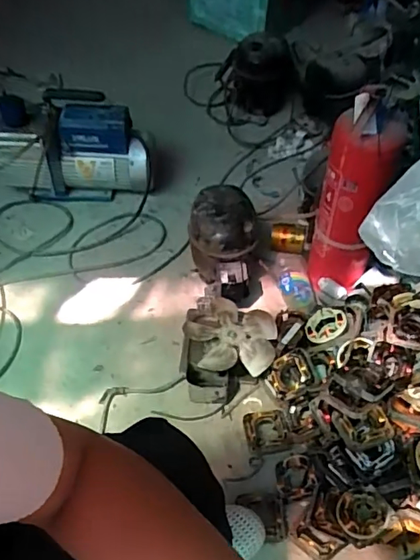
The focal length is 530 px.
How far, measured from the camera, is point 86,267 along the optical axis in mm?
1239

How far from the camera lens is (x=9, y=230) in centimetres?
131.2

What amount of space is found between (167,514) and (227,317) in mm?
721

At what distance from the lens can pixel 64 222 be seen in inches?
52.85

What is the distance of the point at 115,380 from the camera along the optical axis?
101.9 cm

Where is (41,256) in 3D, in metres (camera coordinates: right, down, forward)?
(-0.384, -0.041, 1.251)

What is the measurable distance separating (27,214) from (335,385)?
0.891m

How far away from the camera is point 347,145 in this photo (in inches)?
38.16

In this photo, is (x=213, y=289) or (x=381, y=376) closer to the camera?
(x=381, y=376)

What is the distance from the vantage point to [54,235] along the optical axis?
1.302 meters

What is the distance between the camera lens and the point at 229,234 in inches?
43.59

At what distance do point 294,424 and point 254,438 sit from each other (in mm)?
81

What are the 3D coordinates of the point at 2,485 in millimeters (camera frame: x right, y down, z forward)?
(-114, 114, 274)

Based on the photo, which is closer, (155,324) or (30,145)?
(155,324)

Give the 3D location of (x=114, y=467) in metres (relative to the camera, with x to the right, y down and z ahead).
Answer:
(-0.067, 0.131, 0.348)

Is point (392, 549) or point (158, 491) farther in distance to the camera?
point (392, 549)

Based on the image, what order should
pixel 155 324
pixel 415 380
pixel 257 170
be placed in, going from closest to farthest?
pixel 415 380 < pixel 155 324 < pixel 257 170

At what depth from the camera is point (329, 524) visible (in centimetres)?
76.6

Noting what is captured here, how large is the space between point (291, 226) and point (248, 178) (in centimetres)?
26.6

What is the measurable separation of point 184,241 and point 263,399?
0.451m

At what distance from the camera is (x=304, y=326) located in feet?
3.296

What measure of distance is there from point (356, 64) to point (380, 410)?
105.6cm

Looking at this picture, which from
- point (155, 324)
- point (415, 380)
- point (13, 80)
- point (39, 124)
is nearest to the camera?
point (415, 380)
